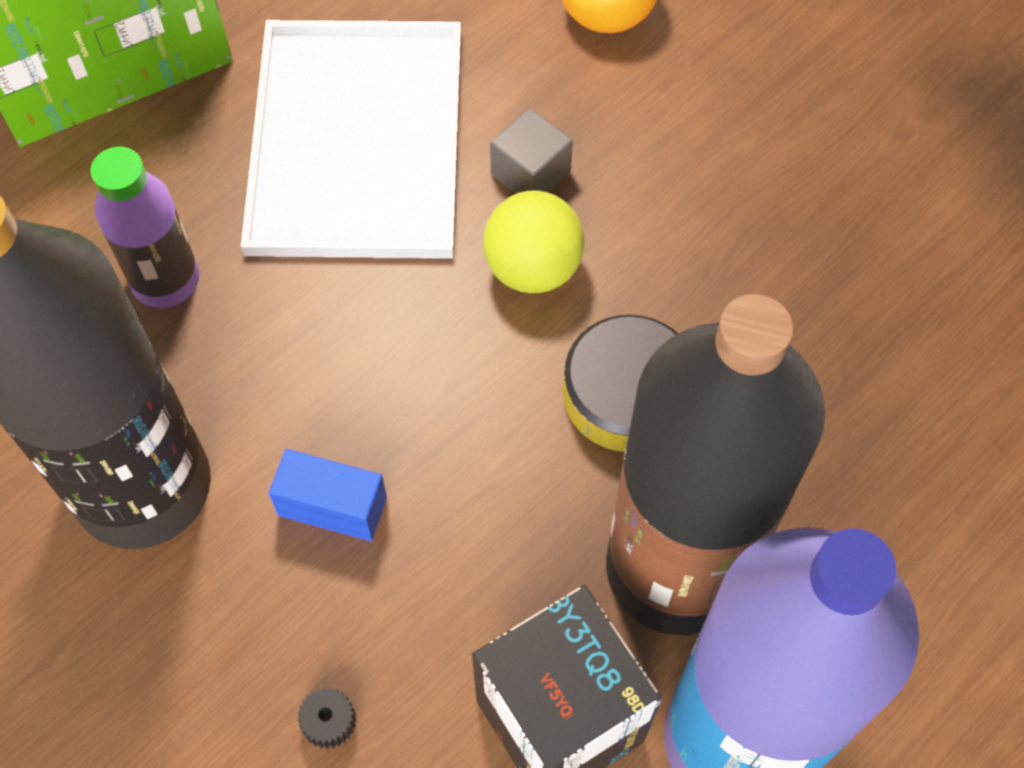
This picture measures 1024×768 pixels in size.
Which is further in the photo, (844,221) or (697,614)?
(844,221)

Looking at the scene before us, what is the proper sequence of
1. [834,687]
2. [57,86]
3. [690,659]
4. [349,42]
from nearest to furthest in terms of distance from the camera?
[834,687], [690,659], [57,86], [349,42]

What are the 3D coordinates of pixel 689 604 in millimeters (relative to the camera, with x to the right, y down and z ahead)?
(99, 123, 790)

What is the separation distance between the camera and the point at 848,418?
90.8 centimetres

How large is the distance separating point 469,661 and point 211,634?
15.6cm

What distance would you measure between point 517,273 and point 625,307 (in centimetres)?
8.5

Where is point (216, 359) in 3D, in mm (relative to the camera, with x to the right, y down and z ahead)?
(-194, -16, 927)

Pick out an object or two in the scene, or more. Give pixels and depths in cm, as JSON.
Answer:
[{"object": "box", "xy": [565, 688], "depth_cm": 72.2}, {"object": "block", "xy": [328, 494], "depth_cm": 84.3}]

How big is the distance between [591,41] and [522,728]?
0.541 metres

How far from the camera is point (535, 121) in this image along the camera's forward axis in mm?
961

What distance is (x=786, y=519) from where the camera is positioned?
34.58 inches

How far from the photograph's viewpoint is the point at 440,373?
36.32 inches

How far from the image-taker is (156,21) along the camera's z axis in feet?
3.159

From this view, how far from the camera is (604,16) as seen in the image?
1003 mm

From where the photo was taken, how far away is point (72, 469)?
754mm

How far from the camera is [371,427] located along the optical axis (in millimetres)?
906

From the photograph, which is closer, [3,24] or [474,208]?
[3,24]

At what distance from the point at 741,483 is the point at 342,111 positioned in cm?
50.0
